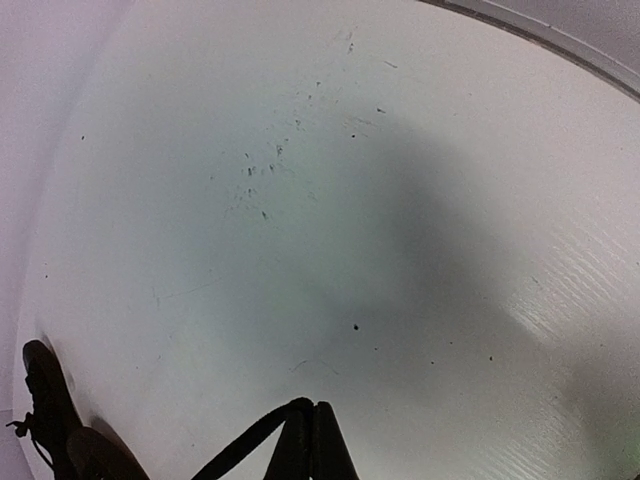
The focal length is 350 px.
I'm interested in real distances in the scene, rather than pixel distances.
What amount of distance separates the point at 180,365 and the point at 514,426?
23.1cm

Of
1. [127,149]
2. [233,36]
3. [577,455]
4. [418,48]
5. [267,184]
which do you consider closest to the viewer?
[577,455]

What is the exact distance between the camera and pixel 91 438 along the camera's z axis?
0.271 m

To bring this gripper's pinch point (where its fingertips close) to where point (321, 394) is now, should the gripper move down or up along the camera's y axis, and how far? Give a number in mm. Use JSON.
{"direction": "down", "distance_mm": 37}

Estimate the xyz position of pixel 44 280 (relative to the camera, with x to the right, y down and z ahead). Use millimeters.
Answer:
(-417, 62, 422)

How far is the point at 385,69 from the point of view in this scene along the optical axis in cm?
18.4

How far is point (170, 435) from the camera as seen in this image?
0.247 m

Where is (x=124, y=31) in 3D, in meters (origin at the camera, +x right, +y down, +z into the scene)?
(-0.267, -0.296, 0.376)

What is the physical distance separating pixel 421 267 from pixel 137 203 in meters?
0.255

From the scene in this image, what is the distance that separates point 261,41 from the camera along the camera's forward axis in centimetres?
23.6

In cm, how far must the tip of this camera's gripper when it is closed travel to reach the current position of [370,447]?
10.2

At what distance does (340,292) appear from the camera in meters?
0.186

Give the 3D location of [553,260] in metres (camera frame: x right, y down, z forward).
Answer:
(0.113, 0.009, 0.134)

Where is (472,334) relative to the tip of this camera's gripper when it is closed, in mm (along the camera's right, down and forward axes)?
(75, -6, 56)

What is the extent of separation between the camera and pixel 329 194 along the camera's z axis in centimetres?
19.5

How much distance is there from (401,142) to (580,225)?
0.103 meters

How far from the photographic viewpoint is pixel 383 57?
185 mm

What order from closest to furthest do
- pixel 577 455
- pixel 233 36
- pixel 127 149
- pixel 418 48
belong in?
pixel 577 455, pixel 418 48, pixel 233 36, pixel 127 149

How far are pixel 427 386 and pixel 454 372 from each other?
0.62 inches

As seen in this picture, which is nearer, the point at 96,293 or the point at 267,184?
the point at 267,184

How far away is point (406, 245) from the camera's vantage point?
17.1 centimetres

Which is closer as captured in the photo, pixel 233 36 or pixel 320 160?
pixel 320 160

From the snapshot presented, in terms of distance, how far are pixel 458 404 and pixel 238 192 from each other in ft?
0.611

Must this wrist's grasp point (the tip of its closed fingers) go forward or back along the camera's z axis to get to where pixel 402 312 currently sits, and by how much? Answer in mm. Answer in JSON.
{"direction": "forward", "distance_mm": 75}

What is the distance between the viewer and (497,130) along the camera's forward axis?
0.152m

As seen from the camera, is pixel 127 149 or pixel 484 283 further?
pixel 127 149

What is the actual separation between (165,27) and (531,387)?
45.3 cm
